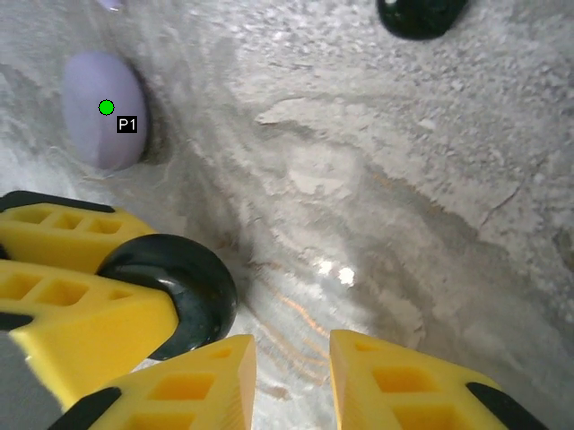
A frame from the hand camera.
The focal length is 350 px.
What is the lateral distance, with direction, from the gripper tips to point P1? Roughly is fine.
left: 3 inches
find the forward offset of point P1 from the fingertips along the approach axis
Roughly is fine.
~3 inches
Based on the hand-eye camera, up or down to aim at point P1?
up
